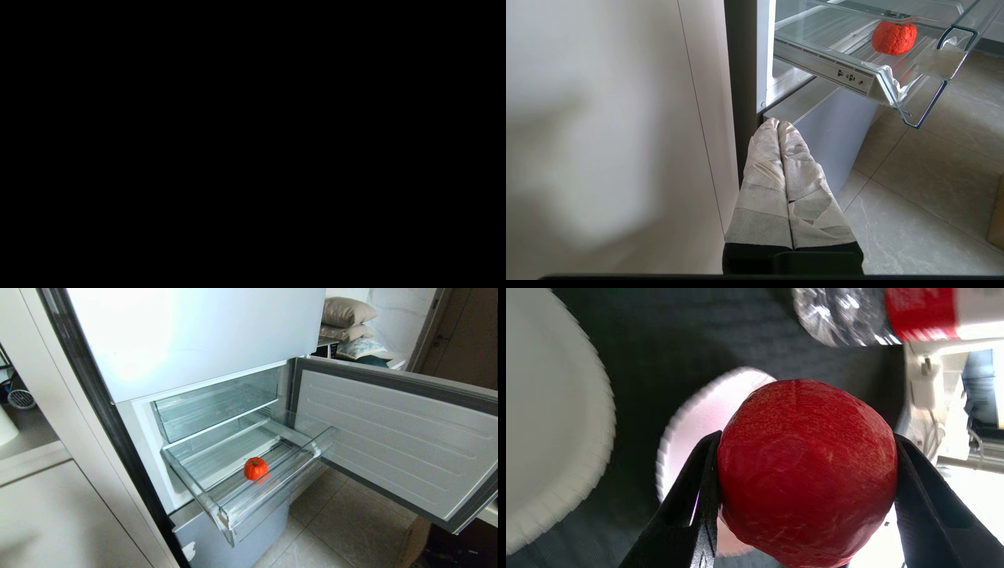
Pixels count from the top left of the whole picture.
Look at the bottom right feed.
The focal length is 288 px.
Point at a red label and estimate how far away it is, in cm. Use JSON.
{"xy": [896, 310], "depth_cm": 14.9}
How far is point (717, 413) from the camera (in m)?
0.153
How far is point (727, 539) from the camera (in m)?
0.172
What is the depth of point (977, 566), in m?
0.067
